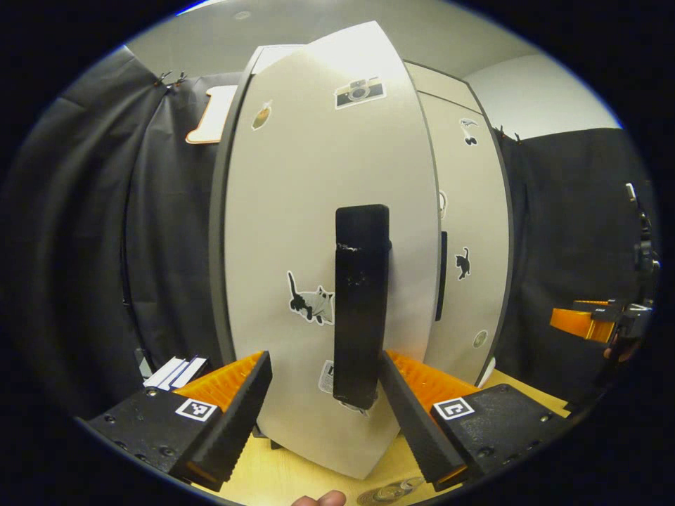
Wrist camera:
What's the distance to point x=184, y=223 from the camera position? 52.7 centimeters
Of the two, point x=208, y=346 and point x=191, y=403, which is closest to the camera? Point x=191, y=403
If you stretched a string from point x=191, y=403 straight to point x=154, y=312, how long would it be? 65.5 centimeters
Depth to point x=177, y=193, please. 51.4 centimeters
